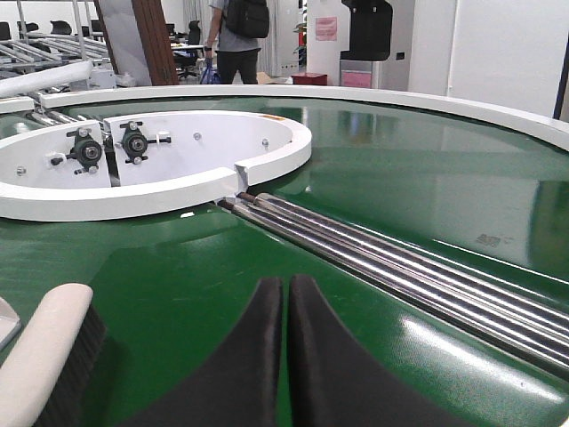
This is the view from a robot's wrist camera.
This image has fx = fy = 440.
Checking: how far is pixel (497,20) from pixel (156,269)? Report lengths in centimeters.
348.4
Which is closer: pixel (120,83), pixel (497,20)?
pixel (120,83)
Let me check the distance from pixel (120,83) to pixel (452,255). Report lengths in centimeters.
197.3
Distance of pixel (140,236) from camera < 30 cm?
No
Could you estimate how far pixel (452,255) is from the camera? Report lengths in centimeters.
50.1
